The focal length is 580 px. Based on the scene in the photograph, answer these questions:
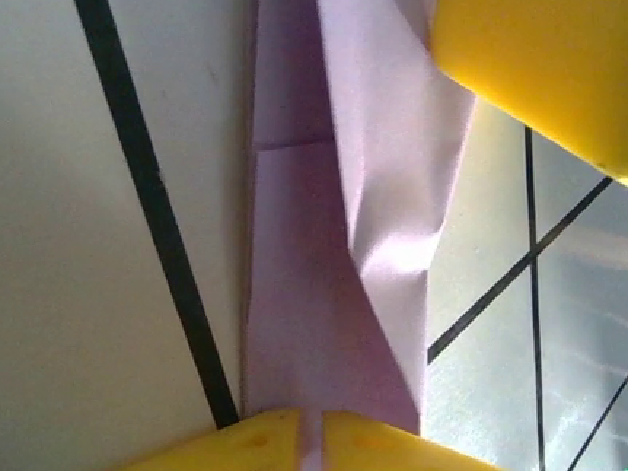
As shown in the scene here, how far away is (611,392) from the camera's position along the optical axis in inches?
9.21

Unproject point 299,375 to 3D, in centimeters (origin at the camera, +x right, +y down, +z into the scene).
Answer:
(-0.2, 2.3, 9.6)

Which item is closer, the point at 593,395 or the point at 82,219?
the point at 82,219

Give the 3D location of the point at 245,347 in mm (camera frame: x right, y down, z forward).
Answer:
(-10, 17, 88)

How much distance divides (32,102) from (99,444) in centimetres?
4.3

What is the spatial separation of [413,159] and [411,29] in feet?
0.070

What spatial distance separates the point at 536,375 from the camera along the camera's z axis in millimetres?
174

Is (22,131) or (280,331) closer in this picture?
(22,131)

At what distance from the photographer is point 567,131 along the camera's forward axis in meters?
0.073

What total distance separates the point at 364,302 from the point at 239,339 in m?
0.026

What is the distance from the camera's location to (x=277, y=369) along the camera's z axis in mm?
92

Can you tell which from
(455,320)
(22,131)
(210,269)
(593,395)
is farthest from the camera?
(593,395)

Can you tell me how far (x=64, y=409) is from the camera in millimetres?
69

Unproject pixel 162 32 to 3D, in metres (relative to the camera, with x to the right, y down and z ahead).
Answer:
(-0.018, -0.025, 0.069)

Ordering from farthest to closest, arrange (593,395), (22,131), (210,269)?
(593,395)
(210,269)
(22,131)

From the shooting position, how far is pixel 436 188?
0.351ft

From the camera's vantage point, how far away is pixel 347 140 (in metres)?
0.089

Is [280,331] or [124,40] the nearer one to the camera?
[124,40]

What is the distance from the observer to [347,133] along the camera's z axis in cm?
8.9

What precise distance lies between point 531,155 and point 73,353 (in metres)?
0.119

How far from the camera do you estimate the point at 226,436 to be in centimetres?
8.0

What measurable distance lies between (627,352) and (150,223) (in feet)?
0.752
